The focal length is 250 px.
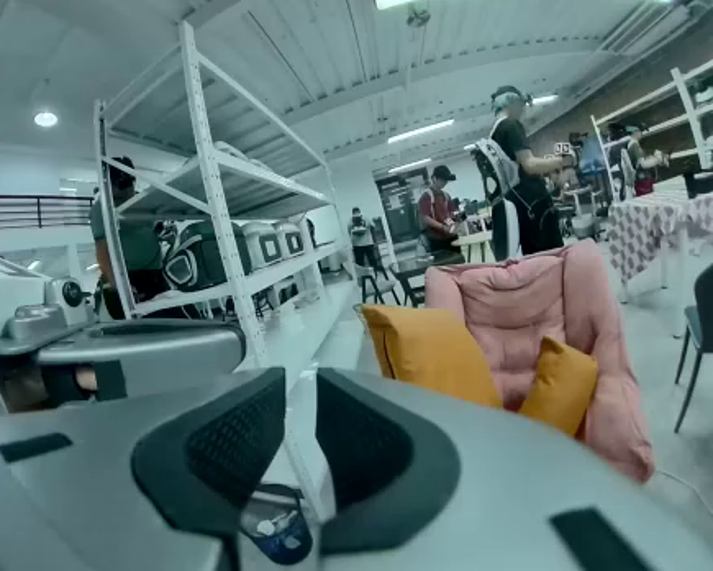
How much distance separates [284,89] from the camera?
2190 mm

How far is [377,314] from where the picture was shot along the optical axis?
600 mm

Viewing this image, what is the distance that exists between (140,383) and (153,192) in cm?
94.0

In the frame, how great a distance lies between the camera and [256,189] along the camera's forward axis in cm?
111.6

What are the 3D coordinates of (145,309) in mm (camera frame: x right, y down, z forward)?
(-795, 119, 737)

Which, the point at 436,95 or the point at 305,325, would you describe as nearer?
the point at 305,325

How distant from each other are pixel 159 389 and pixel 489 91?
211.72 inches

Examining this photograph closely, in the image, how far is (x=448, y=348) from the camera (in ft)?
2.056

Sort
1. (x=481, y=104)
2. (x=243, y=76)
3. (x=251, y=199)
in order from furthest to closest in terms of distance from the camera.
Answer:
(x=481, y=104) > (x=243, y=76) > (x=251, y=199)

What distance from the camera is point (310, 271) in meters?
2.658

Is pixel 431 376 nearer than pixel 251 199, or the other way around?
pixel 431 376

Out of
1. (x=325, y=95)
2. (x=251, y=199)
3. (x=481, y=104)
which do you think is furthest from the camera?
(x=481, y=104)

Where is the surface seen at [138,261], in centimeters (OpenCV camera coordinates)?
(-122.7, -10.1, 106.4)

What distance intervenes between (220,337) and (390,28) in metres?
2.913

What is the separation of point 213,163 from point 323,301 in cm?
145.9

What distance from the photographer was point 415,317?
0.640m

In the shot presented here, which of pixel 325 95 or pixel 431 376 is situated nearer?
pixel 431 376

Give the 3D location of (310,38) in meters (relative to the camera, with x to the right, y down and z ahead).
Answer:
(-0.297, -2.186, 1.547)

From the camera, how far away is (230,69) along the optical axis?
1.569 m

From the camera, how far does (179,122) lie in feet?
2.739

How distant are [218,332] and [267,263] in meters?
1.146

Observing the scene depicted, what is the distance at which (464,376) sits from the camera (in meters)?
0.603

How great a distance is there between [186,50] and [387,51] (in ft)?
8.208
